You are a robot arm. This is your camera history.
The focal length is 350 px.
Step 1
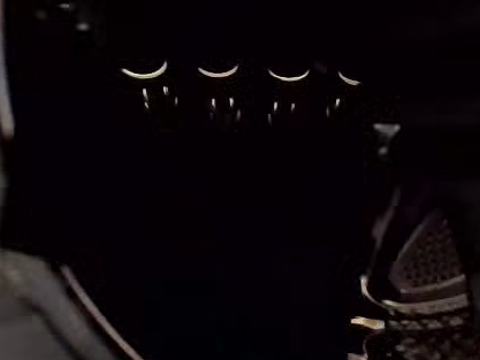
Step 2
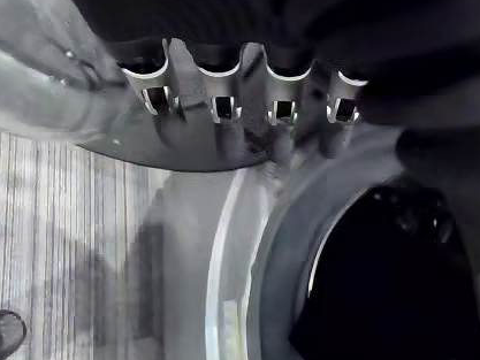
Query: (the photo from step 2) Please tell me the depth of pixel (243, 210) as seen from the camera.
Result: Pixel (243, 210) has a depth from the camera of 0.337 metres.
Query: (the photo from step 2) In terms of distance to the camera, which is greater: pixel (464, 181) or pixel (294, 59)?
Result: Ranking pixel (464, 181) and pixel (294, 59) by depth, the farther comes out as pixel (294, 59).
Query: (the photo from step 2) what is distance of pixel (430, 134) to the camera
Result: Pixel (430, 134) has a depth from the camera of 0.071 metres.
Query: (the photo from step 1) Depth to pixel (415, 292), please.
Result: The range from the camera to pixel (415, 292) is 0.120 metres.
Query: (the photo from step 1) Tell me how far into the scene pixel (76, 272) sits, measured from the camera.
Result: From the lens, pixel (76, 272) is about 0.107 metres away.
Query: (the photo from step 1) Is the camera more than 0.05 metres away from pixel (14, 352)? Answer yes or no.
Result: yes
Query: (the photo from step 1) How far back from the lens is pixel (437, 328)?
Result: The distance between the camera and pixel (437, 328) comes out to 0.110 metres.
